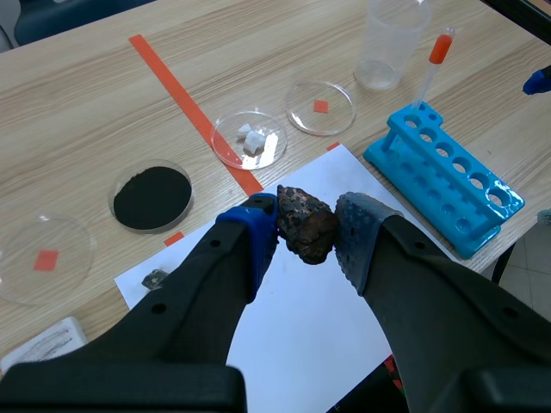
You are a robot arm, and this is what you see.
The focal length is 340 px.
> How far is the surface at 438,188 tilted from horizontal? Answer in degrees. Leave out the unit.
7
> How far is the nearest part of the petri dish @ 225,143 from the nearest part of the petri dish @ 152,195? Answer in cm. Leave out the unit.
4.6
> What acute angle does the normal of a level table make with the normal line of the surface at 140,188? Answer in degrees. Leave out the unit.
2
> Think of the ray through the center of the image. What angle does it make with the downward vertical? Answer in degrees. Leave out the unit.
29
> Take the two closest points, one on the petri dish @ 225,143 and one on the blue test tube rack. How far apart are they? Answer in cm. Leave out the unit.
9.4
